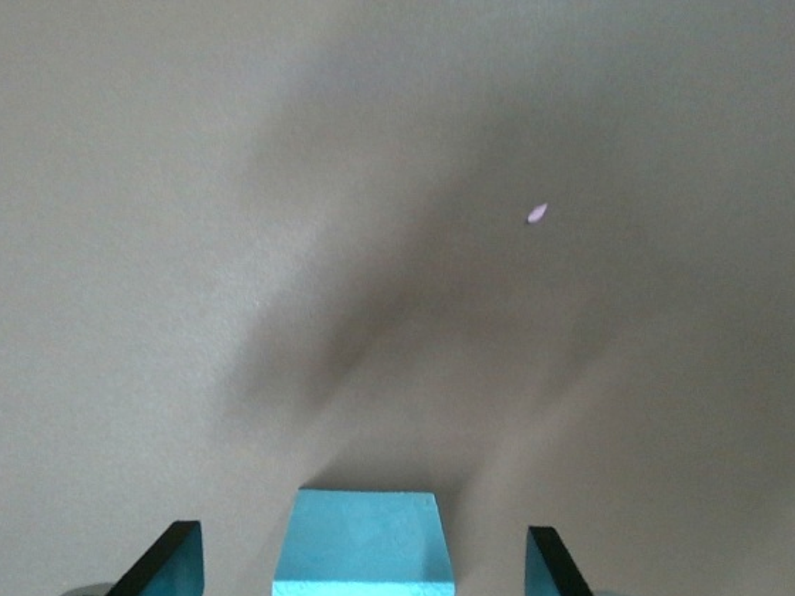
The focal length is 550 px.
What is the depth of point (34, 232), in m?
0.21
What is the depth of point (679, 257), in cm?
22.2
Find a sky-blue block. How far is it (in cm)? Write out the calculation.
Pixel: (364, 578)
Edge pixels: (273, 585), (453, 585)
Span in the image = 453 − 273 = 180 px
Actual span ≈ 5.7 cm
Depth = focal length × actual span ÷ span in the image = 550 × 5.7 ÷ 180 = 17.4 cm
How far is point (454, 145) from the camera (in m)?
0.21
